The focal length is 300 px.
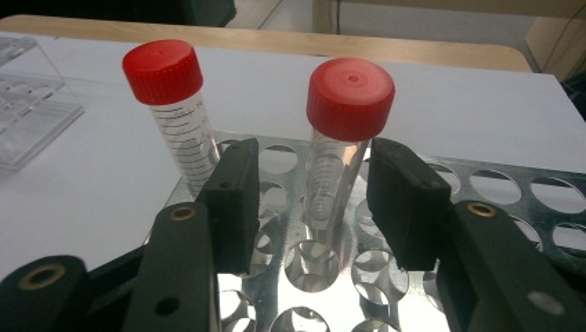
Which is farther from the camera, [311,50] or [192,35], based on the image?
[192,35]

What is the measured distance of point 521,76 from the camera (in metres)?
0.303

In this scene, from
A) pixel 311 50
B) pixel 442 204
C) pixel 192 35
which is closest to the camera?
pixel 442 204

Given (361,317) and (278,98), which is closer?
(361,317)

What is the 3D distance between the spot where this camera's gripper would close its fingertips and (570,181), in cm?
10.9

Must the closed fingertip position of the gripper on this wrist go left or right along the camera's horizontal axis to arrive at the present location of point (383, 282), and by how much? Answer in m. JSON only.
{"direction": "right", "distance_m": 0.018}

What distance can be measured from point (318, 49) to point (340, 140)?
366mm

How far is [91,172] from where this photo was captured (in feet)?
0.780

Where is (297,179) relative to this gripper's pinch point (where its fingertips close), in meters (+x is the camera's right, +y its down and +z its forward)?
(-0.007, -0.001, 0.007)

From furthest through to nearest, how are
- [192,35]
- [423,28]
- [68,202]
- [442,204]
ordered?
1. [423,28]
2. [192,35]
3. [68,202]
4. [442,204]

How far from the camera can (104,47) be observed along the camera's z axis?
382 millimetres

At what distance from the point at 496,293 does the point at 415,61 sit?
1.217ft

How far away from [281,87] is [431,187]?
0.834ft

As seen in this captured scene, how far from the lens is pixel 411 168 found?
7.8 centimetres

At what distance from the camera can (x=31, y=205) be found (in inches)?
8.60

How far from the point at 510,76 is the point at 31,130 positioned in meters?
0.460

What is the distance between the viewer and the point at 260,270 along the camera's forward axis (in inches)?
3.53

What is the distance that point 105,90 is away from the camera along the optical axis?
1.031 ft

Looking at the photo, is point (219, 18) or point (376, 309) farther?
point (219, 18)

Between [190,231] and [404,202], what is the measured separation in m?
0.051

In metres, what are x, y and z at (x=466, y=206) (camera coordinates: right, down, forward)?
(0.040, 0.010, 0.070)

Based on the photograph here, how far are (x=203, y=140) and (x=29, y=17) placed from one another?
626mm

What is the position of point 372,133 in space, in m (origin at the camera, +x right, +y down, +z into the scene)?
(0.017, -0.007, 0.066)

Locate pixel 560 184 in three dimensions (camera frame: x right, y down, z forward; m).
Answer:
(0.115, 0.008, 0.128)

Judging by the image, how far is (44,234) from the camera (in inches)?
7.93

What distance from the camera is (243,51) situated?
35.9 cm

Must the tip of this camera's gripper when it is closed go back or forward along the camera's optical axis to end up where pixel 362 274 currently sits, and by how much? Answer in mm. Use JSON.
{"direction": "back", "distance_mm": 24}
